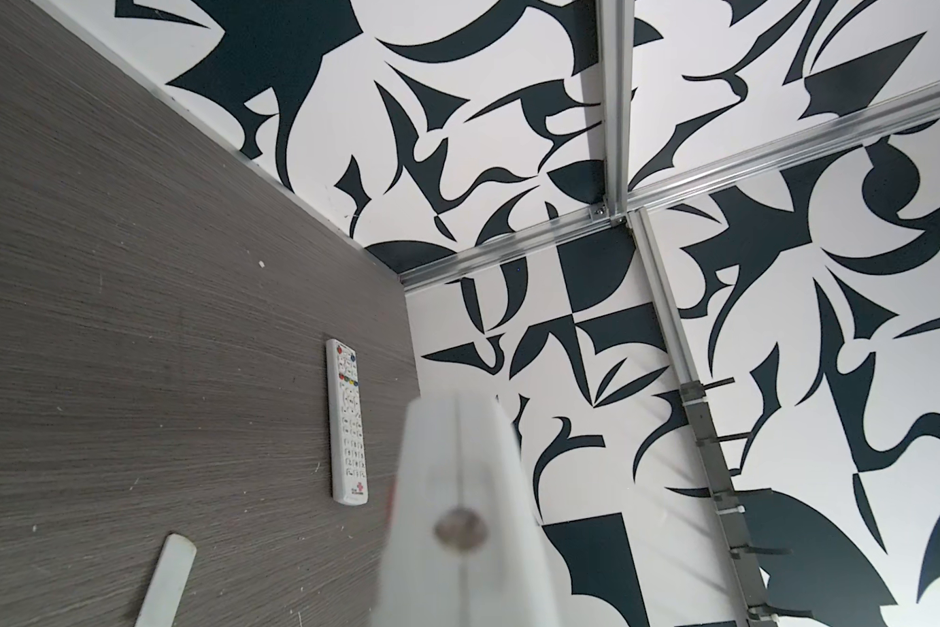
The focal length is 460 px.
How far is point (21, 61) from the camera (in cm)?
30.1
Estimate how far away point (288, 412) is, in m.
0.472
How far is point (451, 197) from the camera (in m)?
0.720
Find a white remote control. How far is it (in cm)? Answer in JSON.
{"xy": [343, 373], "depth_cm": 55.8}
